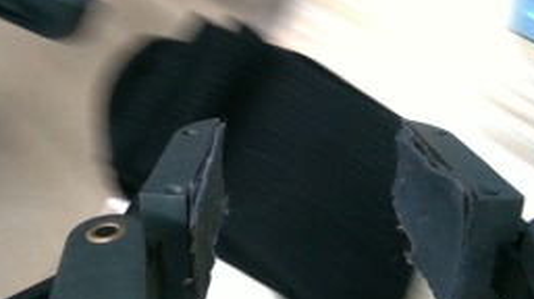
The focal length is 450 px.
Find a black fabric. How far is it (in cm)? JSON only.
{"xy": [310, 237], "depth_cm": 17.6}
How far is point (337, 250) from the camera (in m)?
0.17
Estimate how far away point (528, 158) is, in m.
0.17
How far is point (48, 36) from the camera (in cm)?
15.5
